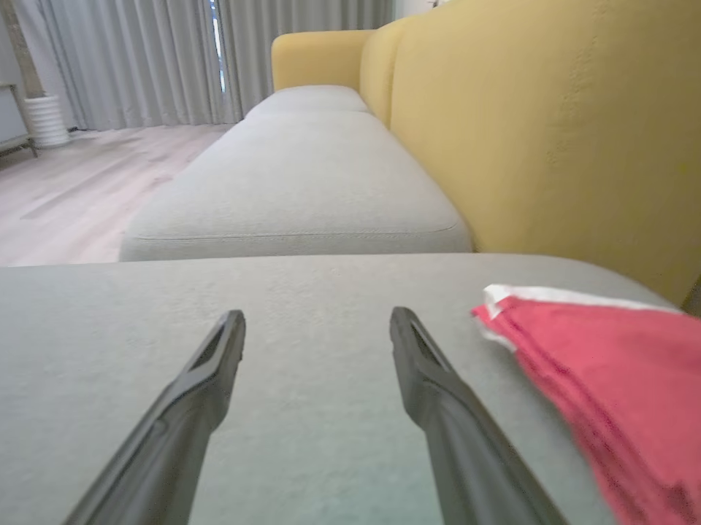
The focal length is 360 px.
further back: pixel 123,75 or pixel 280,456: pixel 123,75
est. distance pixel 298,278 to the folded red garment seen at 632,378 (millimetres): 243
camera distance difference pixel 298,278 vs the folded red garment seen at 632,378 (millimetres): 147
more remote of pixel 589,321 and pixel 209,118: pixel 209,118
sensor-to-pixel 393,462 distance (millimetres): 175
